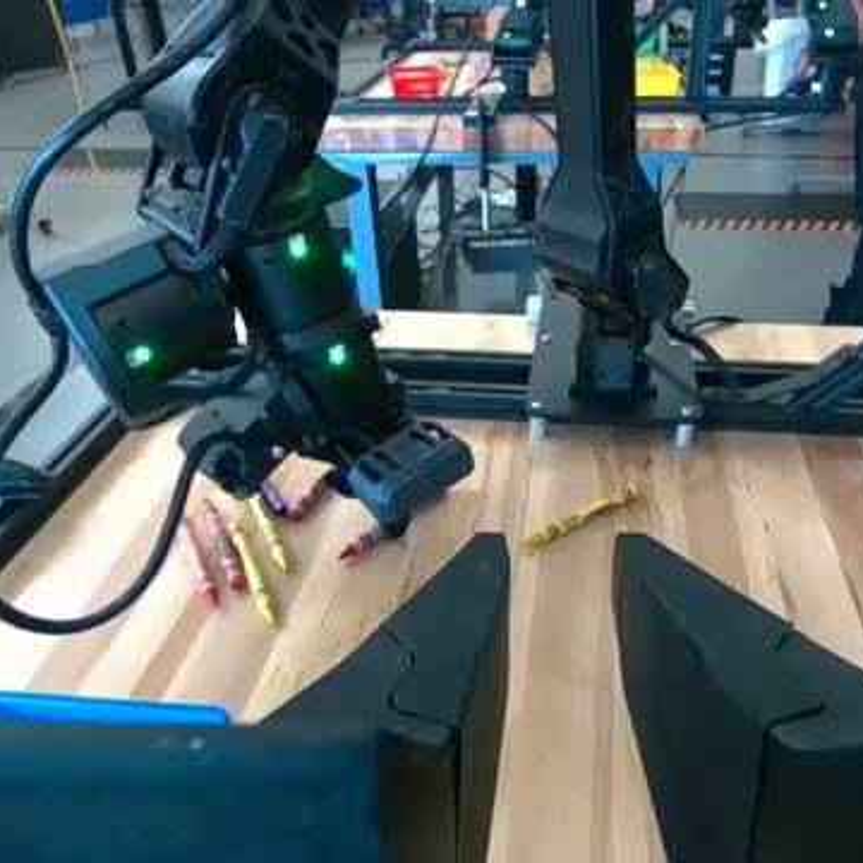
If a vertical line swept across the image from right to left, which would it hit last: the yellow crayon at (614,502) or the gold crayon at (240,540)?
The gold crayon
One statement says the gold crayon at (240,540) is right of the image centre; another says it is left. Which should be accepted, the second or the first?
The second
